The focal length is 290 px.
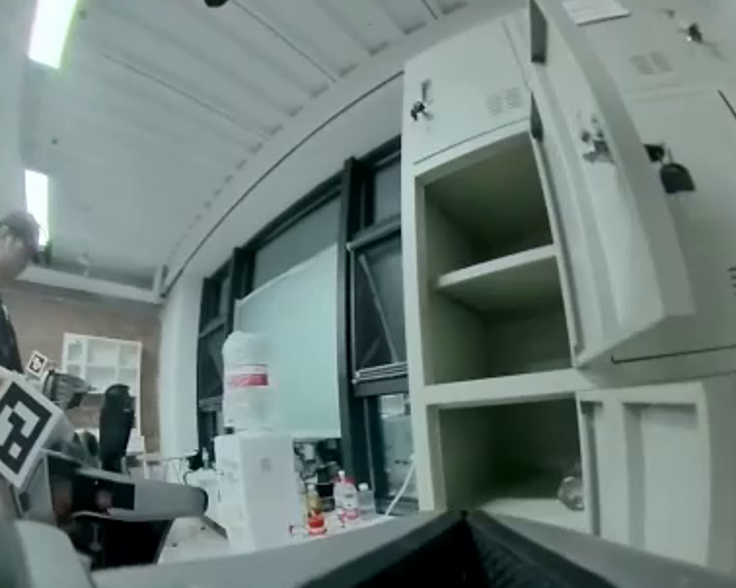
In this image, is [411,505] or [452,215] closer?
[452,215]

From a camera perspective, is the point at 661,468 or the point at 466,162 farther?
the point at 466,162

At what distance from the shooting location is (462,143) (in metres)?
0.55

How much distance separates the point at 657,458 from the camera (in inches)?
4.73

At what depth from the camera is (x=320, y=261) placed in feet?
7.18

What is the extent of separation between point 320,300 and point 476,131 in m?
1.67

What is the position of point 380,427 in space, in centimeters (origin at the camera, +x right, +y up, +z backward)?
(4.4, -76.8, -161.9)

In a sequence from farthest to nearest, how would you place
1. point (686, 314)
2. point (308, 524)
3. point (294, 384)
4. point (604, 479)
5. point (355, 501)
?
point (294, 384)
point (355, 501)
point (308, 524)
point (604, 479)
point (686, 314)

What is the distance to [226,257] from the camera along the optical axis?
3469mm

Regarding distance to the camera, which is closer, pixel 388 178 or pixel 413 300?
pixel 413 300

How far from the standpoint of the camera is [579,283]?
0.33 metres

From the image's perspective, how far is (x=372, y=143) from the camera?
6.702 ft

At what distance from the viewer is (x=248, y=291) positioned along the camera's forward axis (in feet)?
10.34

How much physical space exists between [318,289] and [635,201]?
2064 millimetres

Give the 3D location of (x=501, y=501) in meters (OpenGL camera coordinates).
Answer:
(0.239, -0.402, -0.435)

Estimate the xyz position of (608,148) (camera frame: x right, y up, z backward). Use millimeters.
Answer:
(164, 119, -165)

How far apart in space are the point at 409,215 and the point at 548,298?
38.1 centimetres

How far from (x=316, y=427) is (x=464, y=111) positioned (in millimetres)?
1868

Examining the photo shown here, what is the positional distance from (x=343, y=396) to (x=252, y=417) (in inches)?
18.84

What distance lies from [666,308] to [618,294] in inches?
4.34

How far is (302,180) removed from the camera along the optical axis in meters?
2.40

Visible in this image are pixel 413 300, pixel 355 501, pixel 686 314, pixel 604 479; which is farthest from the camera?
pixel 355 501

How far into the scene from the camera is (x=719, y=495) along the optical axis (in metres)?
0.05
